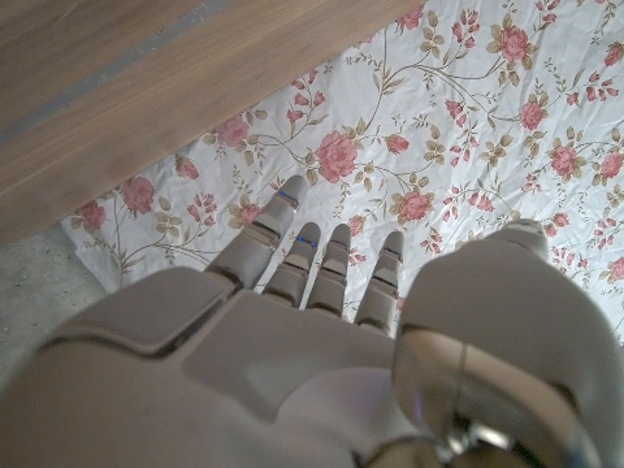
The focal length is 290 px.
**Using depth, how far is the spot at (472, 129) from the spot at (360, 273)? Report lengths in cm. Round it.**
35 cm

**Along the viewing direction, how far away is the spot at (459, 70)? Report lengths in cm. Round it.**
52 cm

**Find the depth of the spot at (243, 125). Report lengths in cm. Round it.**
56 cm

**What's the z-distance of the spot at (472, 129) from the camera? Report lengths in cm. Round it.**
54 cm

